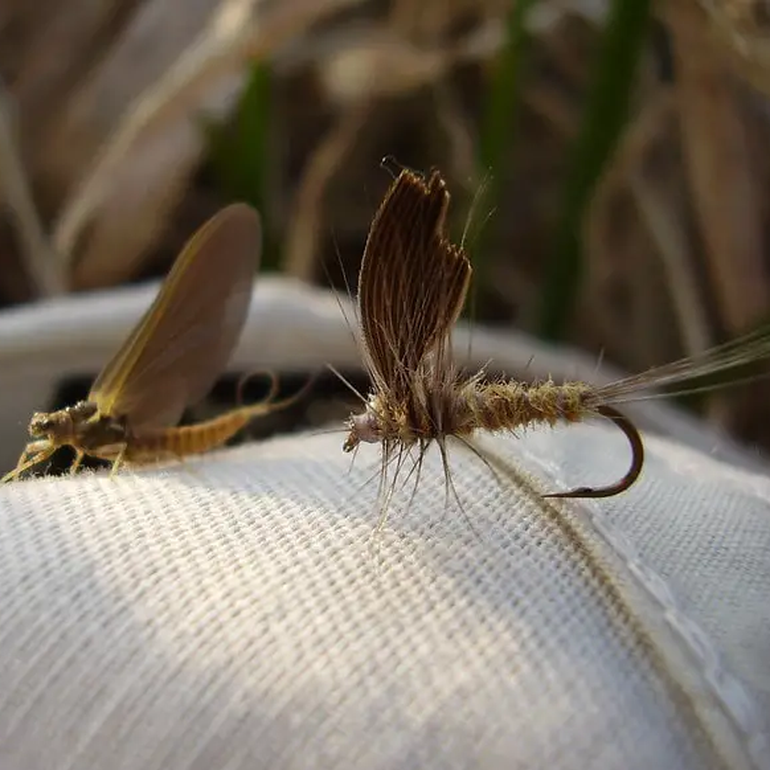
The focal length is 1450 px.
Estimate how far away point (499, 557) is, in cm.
6.1
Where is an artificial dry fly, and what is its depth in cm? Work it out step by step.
Location: (427, 364)
Edge pixels: (360, 308), (765, 356)
Size in pixels = sqrt((765 - 360)^2 + (356 - 308)^2) = 408 px
True size ≈ 1.9 cm
Depth = focal length * true size / size in pixels = 1450 * 1.9 / 408 = 6.8 cm
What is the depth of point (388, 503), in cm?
6.5
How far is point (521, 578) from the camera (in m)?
0.060
